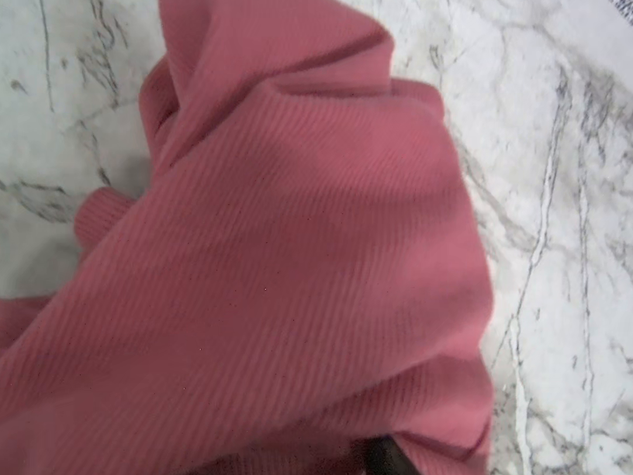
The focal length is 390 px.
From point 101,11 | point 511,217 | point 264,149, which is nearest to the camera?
point 264,149

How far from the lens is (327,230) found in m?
0.085

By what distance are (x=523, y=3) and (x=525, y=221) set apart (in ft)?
0.422

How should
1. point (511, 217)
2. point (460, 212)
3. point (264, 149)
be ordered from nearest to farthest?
point (264, 149) < point (460, 212) < point (511, 217)

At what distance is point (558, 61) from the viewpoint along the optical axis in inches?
10.40

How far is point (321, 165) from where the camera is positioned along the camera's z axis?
0.290ft

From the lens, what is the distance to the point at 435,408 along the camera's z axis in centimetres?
9.7

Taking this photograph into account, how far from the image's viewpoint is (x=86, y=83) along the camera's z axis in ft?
0.420

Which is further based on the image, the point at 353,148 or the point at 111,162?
the point at 111,162

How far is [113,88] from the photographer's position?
0.133 metres

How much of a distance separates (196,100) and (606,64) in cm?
30.8

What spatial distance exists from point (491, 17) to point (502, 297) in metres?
0.148

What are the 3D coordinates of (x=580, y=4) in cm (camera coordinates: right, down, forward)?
(17.1, -14.5, 28.5)

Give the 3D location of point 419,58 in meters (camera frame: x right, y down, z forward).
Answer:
(0.051, -0.085, 0.208)

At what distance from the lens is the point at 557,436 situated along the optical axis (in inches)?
8.61

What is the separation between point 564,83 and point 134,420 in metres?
0.294

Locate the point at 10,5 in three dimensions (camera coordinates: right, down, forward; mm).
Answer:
(-105, -74, 119)

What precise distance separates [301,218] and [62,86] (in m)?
0.104

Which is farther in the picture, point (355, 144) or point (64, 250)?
point (64, 250)

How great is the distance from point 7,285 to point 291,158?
0.099 metres

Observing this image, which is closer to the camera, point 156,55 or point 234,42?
point 234,42

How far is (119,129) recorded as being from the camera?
13.2 centimetres

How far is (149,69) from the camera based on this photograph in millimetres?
140
